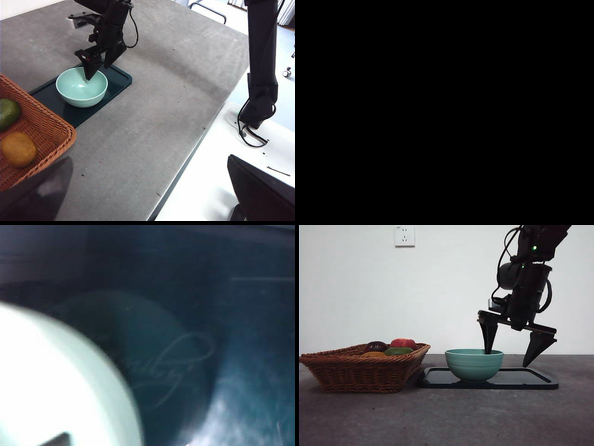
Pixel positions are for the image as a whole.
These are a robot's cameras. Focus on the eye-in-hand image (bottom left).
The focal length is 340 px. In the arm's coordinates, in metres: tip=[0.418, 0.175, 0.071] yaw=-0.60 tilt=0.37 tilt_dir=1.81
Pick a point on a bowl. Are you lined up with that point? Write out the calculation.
Bowl: at (31, 407)
Where the gripper would land: (210, 416)
Error right in the image: about -0.082 m
Error up in the image: about 0.002 m
Image right, in the arm's axes = (cos(yaw), sin(yaw)) = (cos(-0.60), sin(-0.60)) = (0.825, -0.565)
Image up, in the arm's axes = (-sin(yaw), cos(yaw)) = (0.565, 0.825)
Move = error right * image right + error up * image up = -0.082 * (0.825, -0.565) + 0.002 * (0.565, 0.825) = (-0.067, 0.048) m
Target = tip + move = (0.418, 0.175) + (-0.067, 0.048) = (0.351, 0.223) m
Length of the move = sqrt((-0.067)^2 + 0.048^2) = 0.082 m
Lined up (within 0.02 m)? 0.082 >= 0.02, so no
